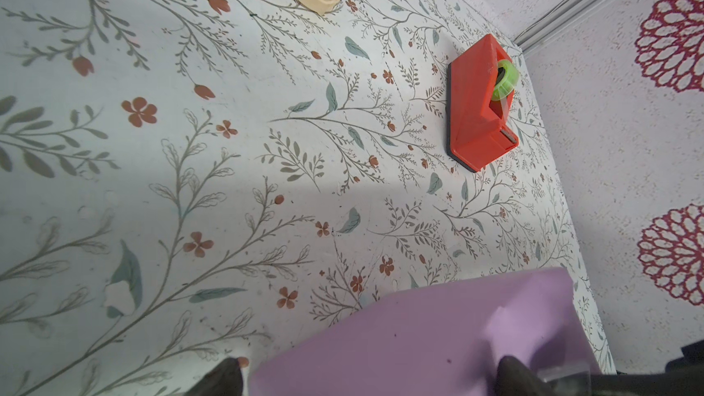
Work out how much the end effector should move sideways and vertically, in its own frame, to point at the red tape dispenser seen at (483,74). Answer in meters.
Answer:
Right 0.145 m; up 0.080 m.
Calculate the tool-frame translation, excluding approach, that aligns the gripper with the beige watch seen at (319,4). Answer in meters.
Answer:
Left 0.044 m; up 0.136 m.
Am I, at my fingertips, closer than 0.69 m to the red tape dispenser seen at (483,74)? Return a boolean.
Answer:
True
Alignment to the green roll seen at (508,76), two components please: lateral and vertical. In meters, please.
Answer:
Right 0.172 m; up 0.079 m.
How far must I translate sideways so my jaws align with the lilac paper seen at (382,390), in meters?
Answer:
Right 0.004 m.
